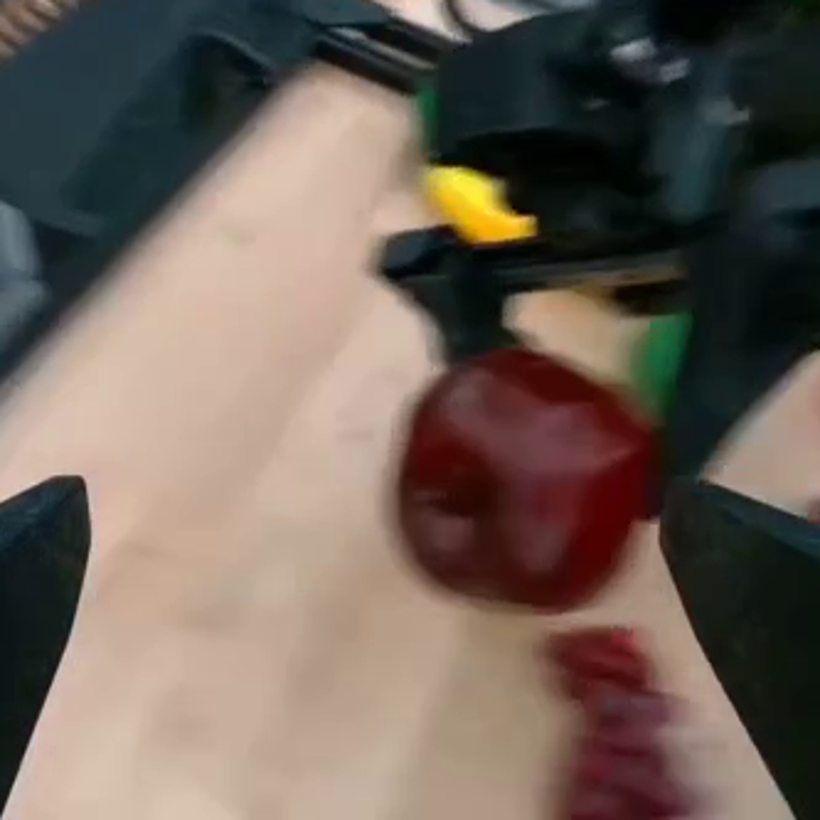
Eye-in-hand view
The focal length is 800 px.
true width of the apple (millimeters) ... 64
